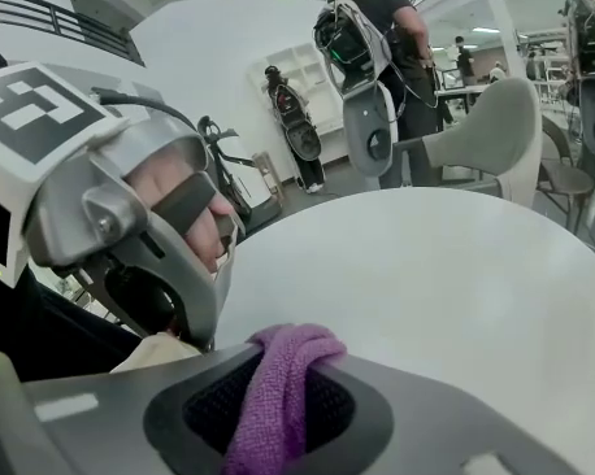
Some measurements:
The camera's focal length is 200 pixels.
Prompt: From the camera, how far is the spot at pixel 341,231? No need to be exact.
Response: Around 25 centimeters.

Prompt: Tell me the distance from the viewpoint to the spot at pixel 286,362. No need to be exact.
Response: Around 8 centimeters.

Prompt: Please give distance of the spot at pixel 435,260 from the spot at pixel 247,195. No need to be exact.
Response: Around 195 centimeters.

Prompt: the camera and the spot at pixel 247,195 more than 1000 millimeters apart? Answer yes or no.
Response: Yes.

